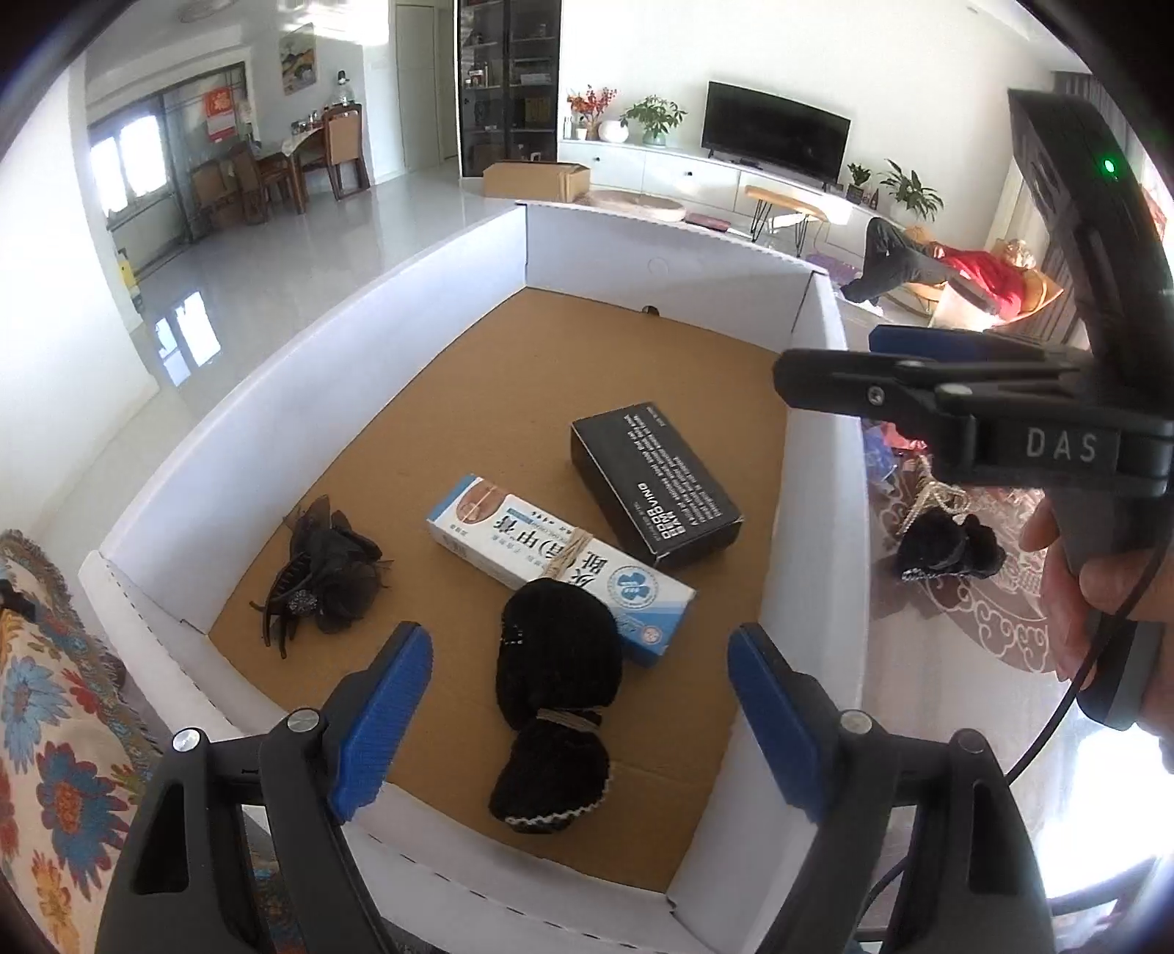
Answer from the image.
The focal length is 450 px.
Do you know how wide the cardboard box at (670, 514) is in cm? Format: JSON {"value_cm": 5.9}
